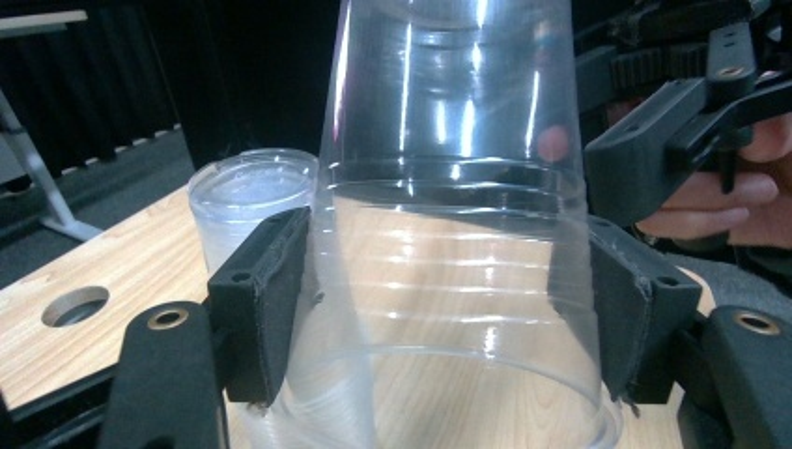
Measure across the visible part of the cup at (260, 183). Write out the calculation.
Physical size ≈ 5.0 cm
Endpoints: (198, 227), (305, 152)
Size in the image = √((305 - 198)² + (227 - 152)²) = 131 px
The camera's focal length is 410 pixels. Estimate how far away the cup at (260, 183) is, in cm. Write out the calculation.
Distance = focal length · physical size / size in the image = 410 · 5.0 / 131 = 15.6 cm
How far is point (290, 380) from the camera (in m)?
0.081
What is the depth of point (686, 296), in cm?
6.8
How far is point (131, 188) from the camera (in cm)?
178.7
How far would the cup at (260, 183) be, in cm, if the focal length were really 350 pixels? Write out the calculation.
Distance = focal length · physical size / size in the image = 350 · 5.0 / 131 = 13.4 cm
